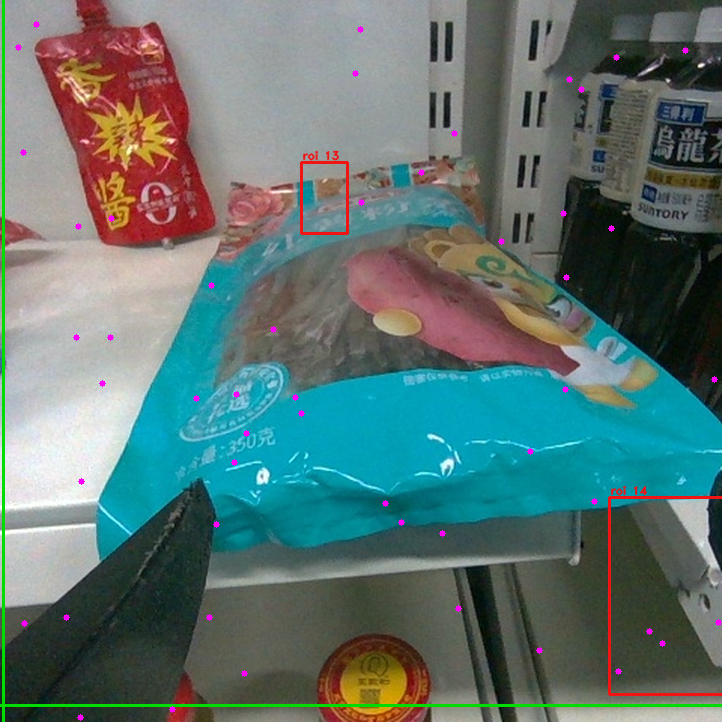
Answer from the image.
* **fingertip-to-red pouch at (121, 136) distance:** 446 mm.
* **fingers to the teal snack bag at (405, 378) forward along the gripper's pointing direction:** 104 mm.
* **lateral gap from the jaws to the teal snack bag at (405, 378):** Left by 8 mm.
